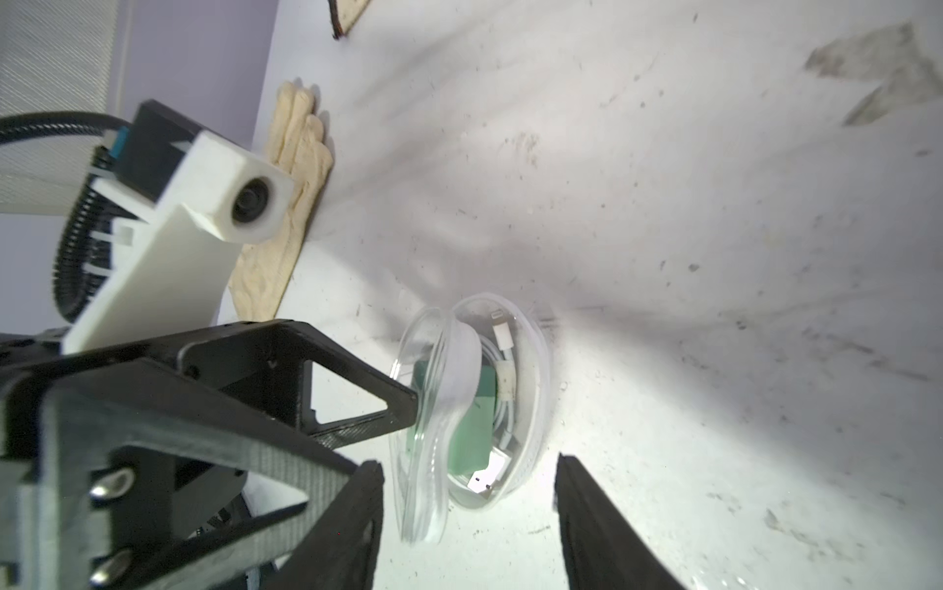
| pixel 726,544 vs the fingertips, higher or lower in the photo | lower |
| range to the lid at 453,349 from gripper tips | 0.06 meters |
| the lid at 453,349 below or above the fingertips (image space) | above |
